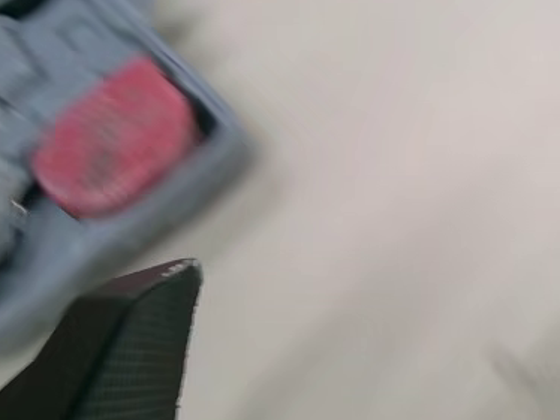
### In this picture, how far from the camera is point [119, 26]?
26.2 cm.

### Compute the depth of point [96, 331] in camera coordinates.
7.0 cm.

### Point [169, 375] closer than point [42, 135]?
Yes.

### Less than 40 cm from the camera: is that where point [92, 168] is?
Yes.

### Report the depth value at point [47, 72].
26.4 cm.

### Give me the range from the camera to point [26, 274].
21.2 cm.

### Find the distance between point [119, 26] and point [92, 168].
7.8 cm.

